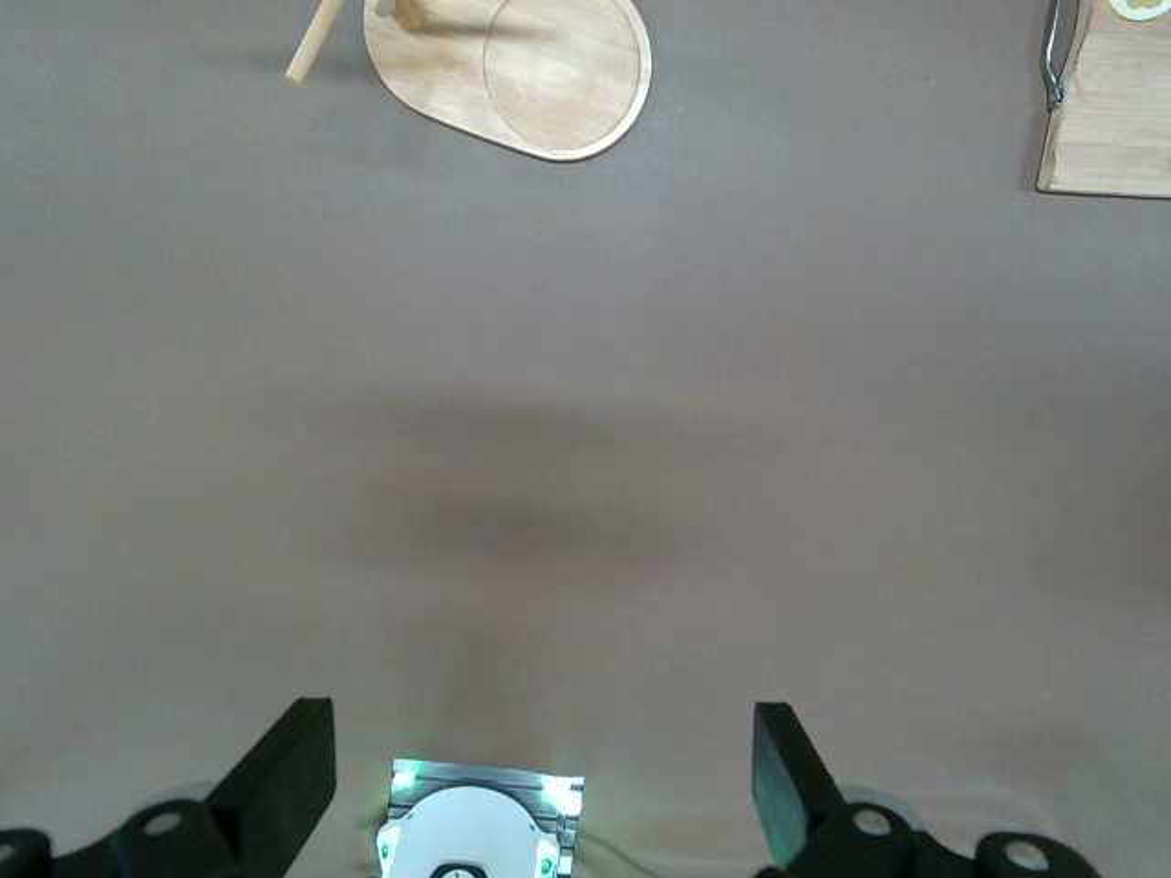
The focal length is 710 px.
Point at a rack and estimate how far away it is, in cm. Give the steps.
Position in the image: (549, 83)
Edges: (383, 80), (650, 80)
Size in the image = 650 − 383 = 267 px
Real size ≈ 20.6 cm
Distance = focal length × real size ÷ size in the image = 710 × 20.6 ÷ 267 = 54.8 cm
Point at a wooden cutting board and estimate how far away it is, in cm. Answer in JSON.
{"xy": [1107, 128], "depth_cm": 55.2}
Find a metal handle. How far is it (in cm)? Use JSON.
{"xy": [1047, 57], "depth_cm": 54.6}
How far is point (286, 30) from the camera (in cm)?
53.6
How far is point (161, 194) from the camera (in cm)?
56.7
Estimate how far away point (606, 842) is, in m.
0.759
